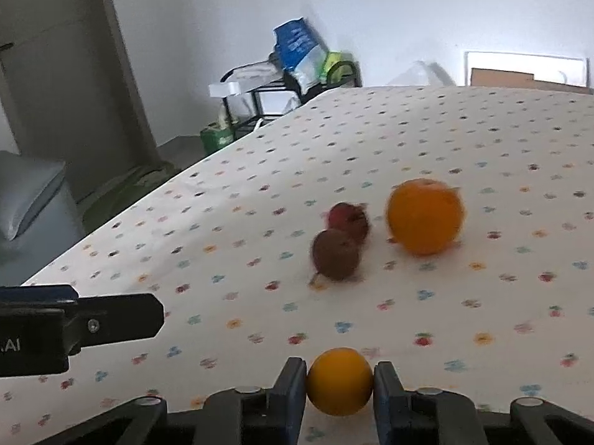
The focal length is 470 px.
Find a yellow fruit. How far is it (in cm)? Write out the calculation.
Location: (341, 380)
Opposite edges: (339, 348), (339, 416)
Span in pixels = 416 - 348 = 68 px
Physical span ≈ 2.0 cm
Depth = focal length × physical span / span in pixels = 470 × 2.0 / 68 = 13.8 cm
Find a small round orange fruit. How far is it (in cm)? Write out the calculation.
Location: (424, 209)
Opposite edges: (387, 217), (463, 217)
Span in pixels = 463 - 387 = 76 px
Physical span ≈ 4.0 cm
Depth = focal length × physical span / span in pixels = 470 × 4.0 / 76 = 24.7 cm
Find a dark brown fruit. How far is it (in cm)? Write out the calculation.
Location: (334, 250)
Opposite edges: (335, 229), (335, 281)
Span in pixels = 281 - 229 = 52 px
Physical span ≈ 2.6 cm
Depth = focal length × physical span / span in pixels = 470 × 2.6 / 52 = 23.5 cm
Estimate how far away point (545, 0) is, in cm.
130.3
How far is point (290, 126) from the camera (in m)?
0.465
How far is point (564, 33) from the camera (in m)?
1.335
